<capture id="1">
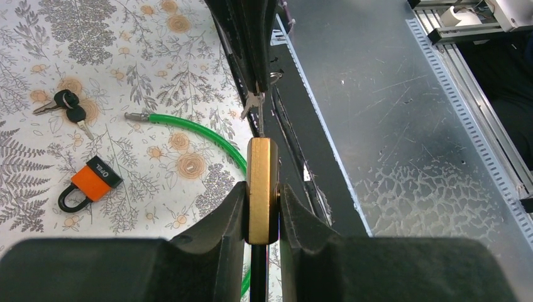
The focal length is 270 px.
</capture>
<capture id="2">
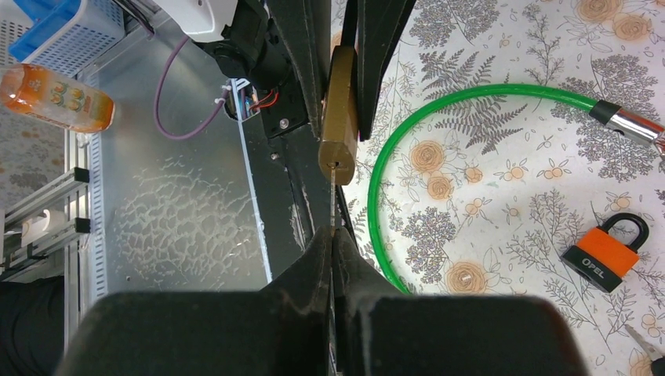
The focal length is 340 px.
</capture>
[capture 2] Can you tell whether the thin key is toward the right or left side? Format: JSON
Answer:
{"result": "right"}
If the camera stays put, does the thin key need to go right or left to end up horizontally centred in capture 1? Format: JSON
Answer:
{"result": "right"}
